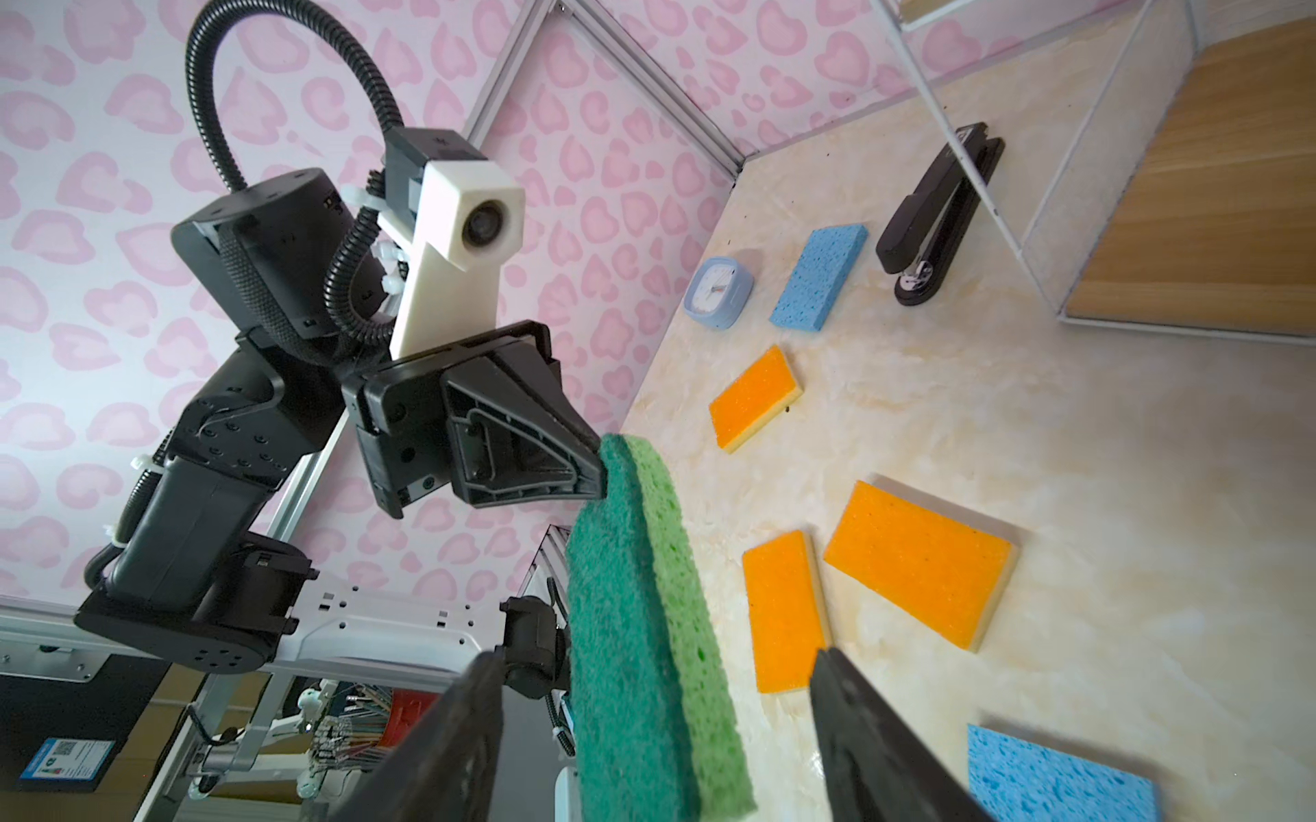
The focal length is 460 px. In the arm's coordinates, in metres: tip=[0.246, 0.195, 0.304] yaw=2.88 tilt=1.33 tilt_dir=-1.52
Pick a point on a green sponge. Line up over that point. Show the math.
Green sponge: at (706, 697)
Where the gripper would land: (1086, 764)
Error right in the picture: about -0.012 m
Error up in the picture: about 0.002 m
Picture right, in the arm's axes = (cos(yaw), sin(yaw)) = (cos(2.88), sin(2.88)) = (-0.966, 0.259)
Picture up, in the arm's axes = (-sin(yaw), cos(yaw)) = (-0.259, -0.966)
Move = error right * picture right + error up * picture up = -0.012 * (-0.966, 0.259) + 0.002 * (-0.259, -0.966) = (0.011, -0.005) m
New position = tip + move = (0.246, 0.195) + (0.011, -0.005) = (0.257, 0.190) m
Distance to move = sqrt(0.011^2 + (-0.005)^2) = 0.012 m
Lined up before the move (within 0.02 m)? 0.012 < 0.02, so yes
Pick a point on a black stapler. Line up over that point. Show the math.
Black stapler: at (920, 238)
Where the gripper would land: (1086, 764)
Error right in the picture: about 0.068 m, after correcting for the viewing angle (in raw pixels, the point is left of the landing spot)
Error up in the picture: about 0.343 m
Picture right, in the arm's axes = (cos(yaw), sin(yaw)) = (cos(2.88), sin(2.88)) = (-0.966, 0.259)
Picture up, in the arm's axes = (-sin(yaw), cos(yaw)) = (-0.259, -0.966)
Move = error right * picture right + error up * picture up = 0.068 * (-0.966, 0.259) + 0.343 * (-0.259, -0.966) = (-0.155, -0.314) m
New position = tip + move = (0.246, 0.195) + (-0.155, -0.314) = (0.091, -0.119) m
Distance to move = sqrt((-0.155)^2 + (-0.314)^2) = 0.350 m
Lined up before the move (within 0.02 m)? 0.350 >= 0.02, so no
